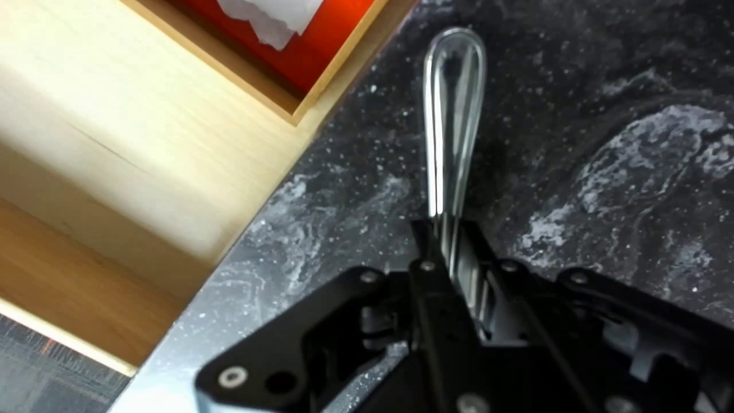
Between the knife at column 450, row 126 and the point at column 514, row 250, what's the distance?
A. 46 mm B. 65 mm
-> B
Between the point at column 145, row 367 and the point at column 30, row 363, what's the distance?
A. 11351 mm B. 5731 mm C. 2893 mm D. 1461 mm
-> D
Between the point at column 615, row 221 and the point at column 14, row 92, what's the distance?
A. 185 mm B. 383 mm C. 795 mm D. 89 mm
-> B
